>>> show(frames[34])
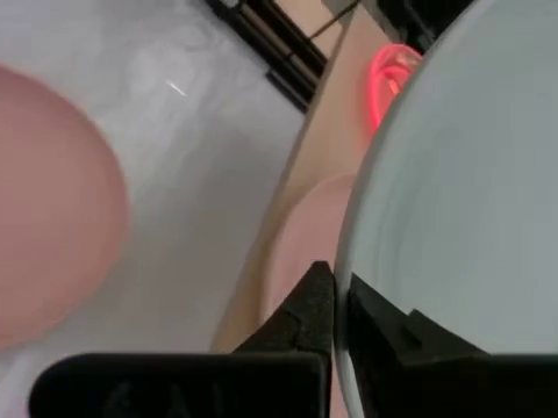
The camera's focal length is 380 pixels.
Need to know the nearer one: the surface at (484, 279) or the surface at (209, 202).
The surface at (484, 279)
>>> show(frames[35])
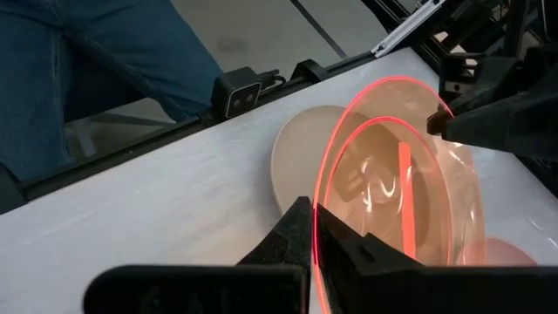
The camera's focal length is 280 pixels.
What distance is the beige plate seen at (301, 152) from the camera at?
Around 313 millimetres
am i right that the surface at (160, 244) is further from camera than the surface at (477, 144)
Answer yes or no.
Yes
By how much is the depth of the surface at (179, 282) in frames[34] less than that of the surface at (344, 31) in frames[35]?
1655 millimetres
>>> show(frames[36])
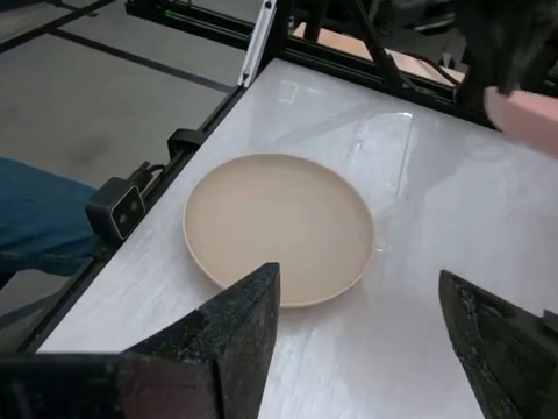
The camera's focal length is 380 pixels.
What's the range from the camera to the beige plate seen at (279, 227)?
Around 407 millimetres
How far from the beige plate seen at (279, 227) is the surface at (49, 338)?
Around 220 millimetres
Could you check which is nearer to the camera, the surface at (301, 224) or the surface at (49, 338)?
The surface at (49, 338)
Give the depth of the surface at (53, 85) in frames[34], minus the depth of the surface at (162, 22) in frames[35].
-201 millimetres
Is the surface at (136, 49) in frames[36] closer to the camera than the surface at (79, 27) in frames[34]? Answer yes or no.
No
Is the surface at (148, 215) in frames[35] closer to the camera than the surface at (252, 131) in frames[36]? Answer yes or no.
Yes
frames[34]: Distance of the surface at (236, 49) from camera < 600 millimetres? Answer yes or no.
Yes
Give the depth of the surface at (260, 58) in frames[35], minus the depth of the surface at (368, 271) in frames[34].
1446 millimetres
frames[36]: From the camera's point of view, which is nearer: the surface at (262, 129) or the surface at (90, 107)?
The surface at (262, 129)
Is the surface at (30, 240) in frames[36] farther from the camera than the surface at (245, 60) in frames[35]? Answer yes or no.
No
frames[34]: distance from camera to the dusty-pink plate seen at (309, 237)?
Around 251 millimetres
